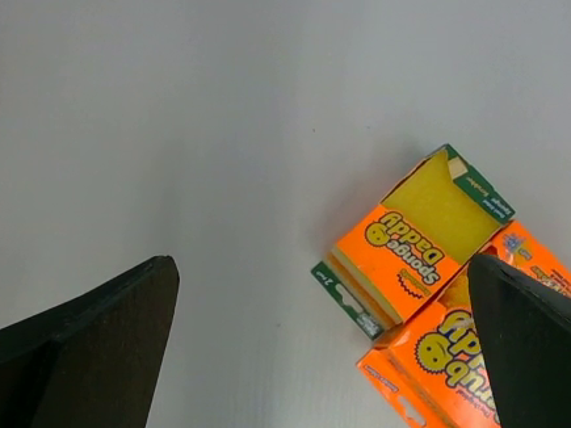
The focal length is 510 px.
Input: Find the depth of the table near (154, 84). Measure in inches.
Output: 16.1
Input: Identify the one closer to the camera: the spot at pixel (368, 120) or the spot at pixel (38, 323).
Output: spot at pixel (38, 323)
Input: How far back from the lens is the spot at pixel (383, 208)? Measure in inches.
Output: 13.7
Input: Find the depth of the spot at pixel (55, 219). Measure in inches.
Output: 15.0
